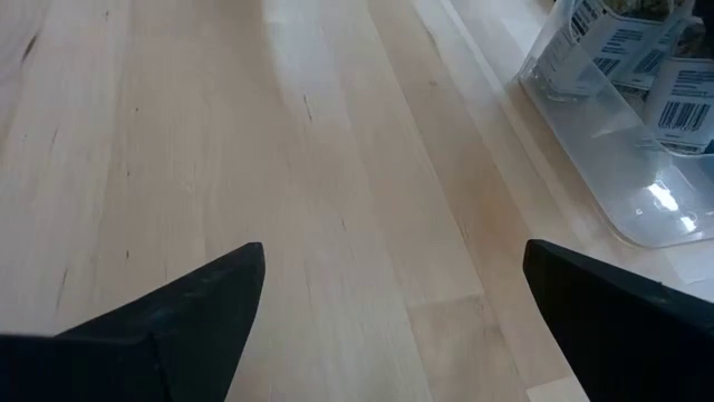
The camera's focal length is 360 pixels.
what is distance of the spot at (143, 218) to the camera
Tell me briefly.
Roughly 7.1 inches.
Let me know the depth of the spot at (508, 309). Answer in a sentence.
That's 7.6 inches.
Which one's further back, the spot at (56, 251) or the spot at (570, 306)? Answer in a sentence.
The spot at (56, 251) is farther.
